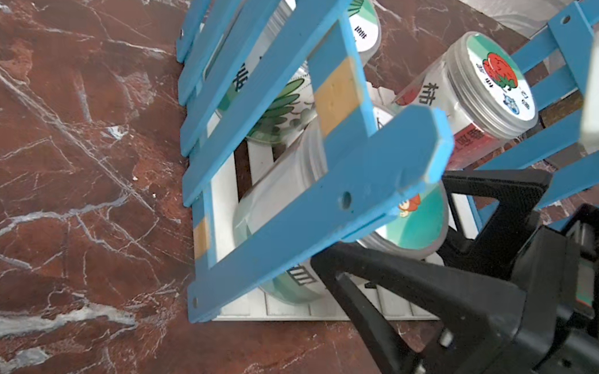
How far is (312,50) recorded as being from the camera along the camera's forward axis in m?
0.160

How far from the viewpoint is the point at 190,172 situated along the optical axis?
9.39 inches

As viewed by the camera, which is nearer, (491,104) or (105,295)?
(105,295)

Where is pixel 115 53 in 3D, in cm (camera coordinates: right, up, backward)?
(-13.2, 8.9, -26.6)

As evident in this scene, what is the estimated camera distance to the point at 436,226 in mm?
201

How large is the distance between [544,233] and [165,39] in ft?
0.883

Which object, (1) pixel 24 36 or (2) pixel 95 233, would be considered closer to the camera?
(2) pixel 95 233

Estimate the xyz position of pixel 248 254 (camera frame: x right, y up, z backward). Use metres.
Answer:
(-0.023, -0.028, -0.166)

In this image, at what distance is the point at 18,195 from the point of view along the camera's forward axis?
0.612ft

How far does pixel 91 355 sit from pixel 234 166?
139 mm

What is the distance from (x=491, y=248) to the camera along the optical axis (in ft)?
0.770

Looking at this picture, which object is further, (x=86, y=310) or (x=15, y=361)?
(x=86, y=310)

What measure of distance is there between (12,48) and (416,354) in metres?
0.276

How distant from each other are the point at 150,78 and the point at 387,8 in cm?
37.4

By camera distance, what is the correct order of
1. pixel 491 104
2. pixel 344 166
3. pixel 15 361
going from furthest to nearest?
pixel 491 104
pixel 15 361
pixel 344 166

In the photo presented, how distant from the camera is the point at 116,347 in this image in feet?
0.598

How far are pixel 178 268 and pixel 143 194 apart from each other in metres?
0.050

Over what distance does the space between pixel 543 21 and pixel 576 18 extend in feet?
1.814

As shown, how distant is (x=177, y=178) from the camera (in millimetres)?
250

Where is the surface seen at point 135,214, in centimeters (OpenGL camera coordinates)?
(-10.1, -1.6, -22.1)

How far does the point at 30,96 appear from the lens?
8.47 inches

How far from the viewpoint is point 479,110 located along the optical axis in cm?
31.5

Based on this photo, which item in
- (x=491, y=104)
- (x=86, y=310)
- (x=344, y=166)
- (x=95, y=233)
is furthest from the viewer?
(x=491, y=104)
